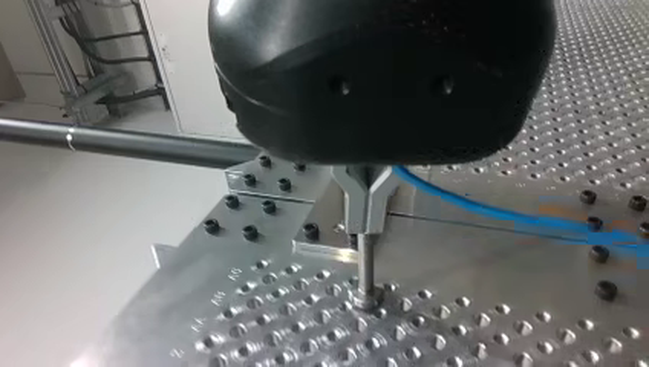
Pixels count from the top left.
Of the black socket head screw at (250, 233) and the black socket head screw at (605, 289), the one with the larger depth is the black socket head screw at (250, 233).
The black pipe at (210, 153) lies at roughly 19 inches from the camera.
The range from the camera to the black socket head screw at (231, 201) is 13 inches.
